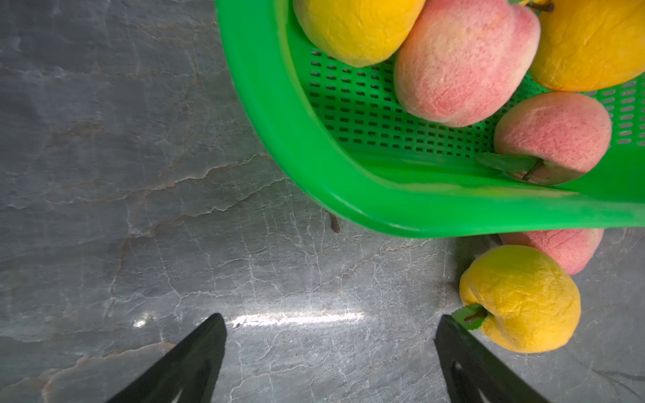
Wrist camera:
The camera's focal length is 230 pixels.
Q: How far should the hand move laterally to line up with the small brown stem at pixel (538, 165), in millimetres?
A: It comes to 176 mm to the right.
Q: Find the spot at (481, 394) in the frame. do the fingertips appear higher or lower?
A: In the frame, the fingertips appear higher than the spot at (481, 394).
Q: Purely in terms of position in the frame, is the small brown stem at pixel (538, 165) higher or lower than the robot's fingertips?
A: In the frame, the small brown stem at pixel (538, 165) appears higher than the robot's fingertips.
